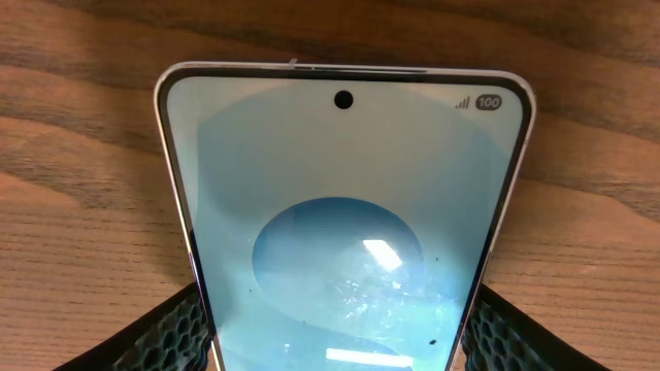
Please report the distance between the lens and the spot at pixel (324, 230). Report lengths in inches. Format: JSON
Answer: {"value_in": 2.9}
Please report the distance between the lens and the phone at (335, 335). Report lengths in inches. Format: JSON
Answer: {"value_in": 3.5}
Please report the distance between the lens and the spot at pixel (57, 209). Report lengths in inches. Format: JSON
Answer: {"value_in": 3.2}
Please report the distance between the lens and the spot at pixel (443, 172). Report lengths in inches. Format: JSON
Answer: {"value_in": 2.6}
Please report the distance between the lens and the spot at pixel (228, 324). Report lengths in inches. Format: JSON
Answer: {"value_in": 3.6}
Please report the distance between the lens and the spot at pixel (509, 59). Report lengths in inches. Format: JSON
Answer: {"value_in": 2.5}
